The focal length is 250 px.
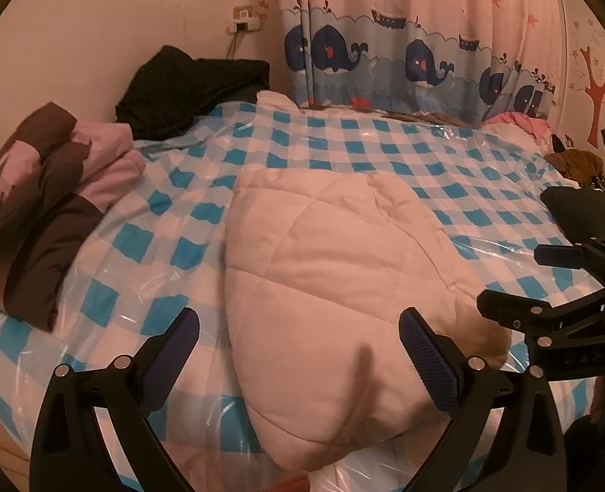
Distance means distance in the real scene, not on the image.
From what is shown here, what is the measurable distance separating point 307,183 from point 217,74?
72.6 centimetres

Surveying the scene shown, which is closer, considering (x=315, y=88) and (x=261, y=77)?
(x=261, y=77)

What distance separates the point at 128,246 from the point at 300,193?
10.39 inches

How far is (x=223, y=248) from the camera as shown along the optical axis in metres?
0.344

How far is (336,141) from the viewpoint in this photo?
0.688 m

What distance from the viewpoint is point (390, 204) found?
0.244 meters

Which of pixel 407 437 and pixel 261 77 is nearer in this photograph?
pixel 407 437

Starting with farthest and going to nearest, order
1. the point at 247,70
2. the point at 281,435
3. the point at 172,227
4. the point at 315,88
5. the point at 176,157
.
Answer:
the point at 315,88, the point at 247,70, the point at 176,157, the point at 172,227, the point at 281,435

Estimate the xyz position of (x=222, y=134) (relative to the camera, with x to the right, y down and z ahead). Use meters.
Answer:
(-0.214, -0.299, 0.602)

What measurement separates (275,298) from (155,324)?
0.564 feet

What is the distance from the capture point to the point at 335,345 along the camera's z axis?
0.469ft

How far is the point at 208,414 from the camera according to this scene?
178 millimetres

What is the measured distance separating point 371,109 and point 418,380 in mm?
1115

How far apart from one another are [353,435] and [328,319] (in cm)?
7.8

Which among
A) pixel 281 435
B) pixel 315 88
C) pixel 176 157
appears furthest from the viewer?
pixel 315 88

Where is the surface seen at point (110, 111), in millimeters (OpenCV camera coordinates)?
(-564, -392, 490)

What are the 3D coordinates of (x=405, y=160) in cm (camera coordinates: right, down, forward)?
(29.6, -24.1, 64.2)

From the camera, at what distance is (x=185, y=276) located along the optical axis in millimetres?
301

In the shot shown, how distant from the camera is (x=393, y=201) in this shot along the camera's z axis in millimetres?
244

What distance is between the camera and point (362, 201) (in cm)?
23.6

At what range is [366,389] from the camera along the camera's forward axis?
0.401ft

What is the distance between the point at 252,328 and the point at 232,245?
0.090m

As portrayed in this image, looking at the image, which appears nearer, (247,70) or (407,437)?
(407,437)
